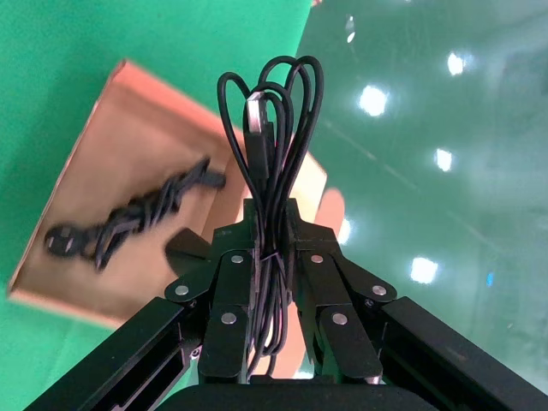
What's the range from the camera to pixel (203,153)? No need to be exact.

441 millimetres

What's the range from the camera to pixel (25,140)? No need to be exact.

330 millimetres

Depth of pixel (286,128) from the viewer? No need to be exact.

140 millimetres

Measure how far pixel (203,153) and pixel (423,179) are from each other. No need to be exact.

1241 millimetres

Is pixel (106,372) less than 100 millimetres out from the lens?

yes

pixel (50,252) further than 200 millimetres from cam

yes

